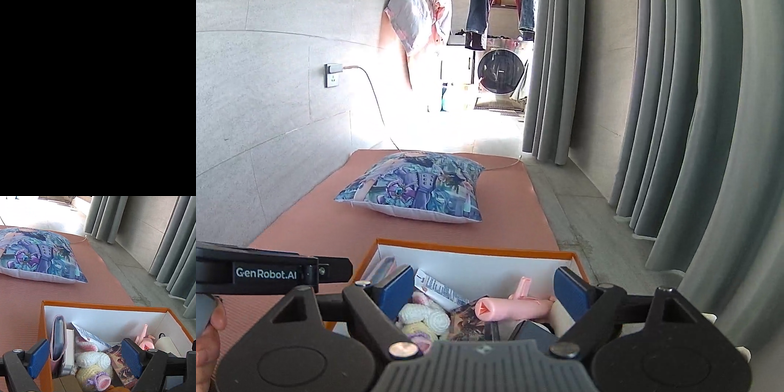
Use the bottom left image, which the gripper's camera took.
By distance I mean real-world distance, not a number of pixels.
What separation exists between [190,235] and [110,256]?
17.80 inches

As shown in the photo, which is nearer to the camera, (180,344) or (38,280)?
(180,344)

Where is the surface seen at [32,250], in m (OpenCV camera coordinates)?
(-0.191, -0.130, 0.518)

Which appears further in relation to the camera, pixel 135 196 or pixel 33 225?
pixel 33 225

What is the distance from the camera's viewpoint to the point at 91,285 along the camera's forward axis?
2.152ft

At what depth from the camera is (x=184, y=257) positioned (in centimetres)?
72.5

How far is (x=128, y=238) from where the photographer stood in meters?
1.160

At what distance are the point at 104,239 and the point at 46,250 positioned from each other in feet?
2.335

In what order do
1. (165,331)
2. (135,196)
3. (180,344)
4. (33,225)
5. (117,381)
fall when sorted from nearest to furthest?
(117,381)
(180,344)
(165,331)
(135,196)
(33,225)

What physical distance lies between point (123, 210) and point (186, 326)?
818mm

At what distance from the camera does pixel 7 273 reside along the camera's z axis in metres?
0.498

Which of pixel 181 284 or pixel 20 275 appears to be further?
pixel 181 284

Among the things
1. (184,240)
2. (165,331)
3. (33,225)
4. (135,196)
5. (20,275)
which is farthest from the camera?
(33,225)

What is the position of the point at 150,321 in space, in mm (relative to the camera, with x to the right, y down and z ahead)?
(126, 65, 432)

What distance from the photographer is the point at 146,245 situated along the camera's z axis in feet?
3.270

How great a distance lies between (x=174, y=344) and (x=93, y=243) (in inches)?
33.22

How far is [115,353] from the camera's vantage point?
13.25 inches

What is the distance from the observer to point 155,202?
0.907 metres

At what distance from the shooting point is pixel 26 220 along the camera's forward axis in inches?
49.79

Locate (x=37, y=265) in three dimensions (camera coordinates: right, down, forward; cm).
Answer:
(-17.1, -8.3, 51.1)

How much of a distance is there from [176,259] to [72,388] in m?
0.722

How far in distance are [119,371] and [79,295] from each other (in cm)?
32.0

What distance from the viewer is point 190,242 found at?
691mm
